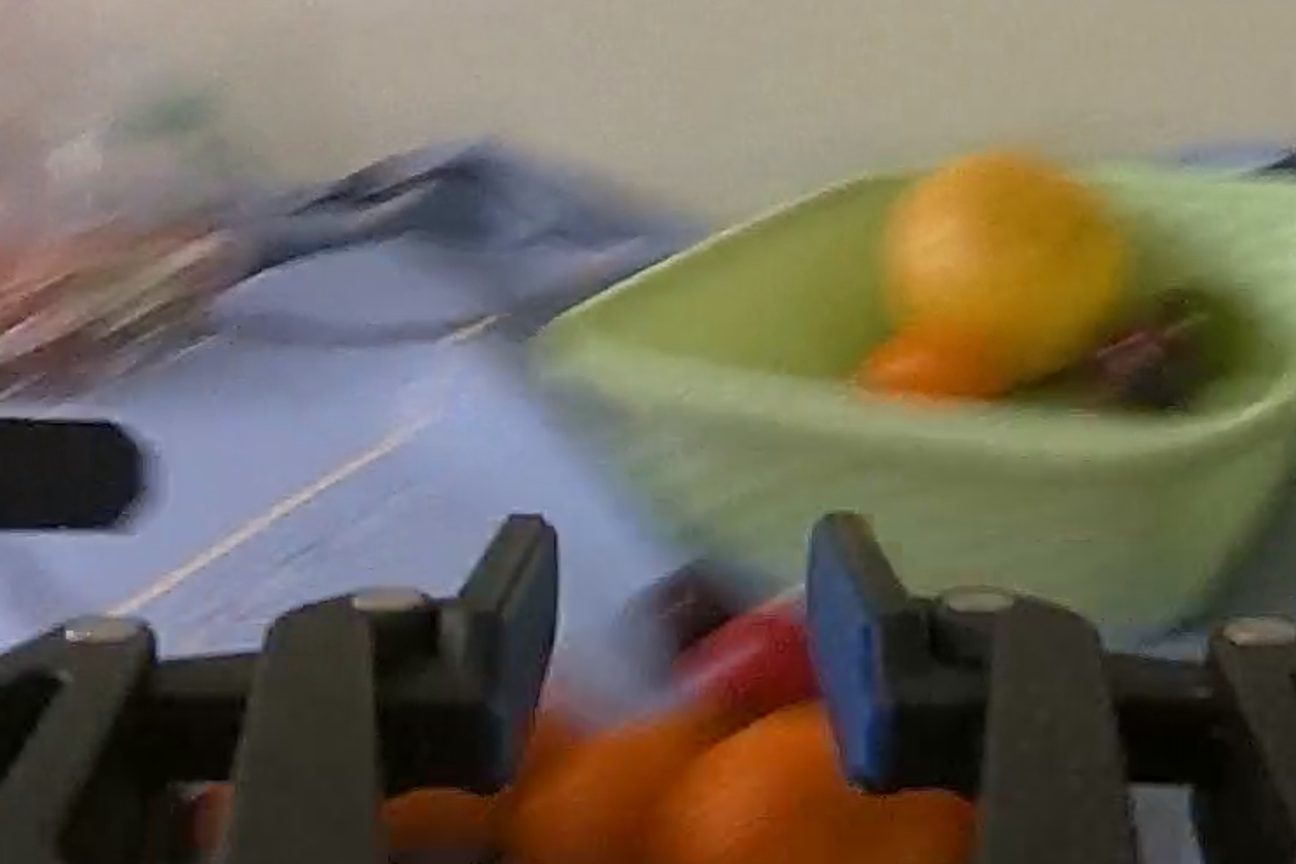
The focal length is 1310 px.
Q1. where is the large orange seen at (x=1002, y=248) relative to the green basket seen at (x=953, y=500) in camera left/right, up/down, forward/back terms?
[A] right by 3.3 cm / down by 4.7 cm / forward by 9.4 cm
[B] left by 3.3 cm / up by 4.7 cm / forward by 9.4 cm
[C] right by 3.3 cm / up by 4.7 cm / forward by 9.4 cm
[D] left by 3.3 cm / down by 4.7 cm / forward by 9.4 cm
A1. [C] right by 3.3 cm / up by 4.7 cm / forward by 9.4 cm

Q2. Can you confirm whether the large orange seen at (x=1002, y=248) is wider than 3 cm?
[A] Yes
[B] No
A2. [A] Yes

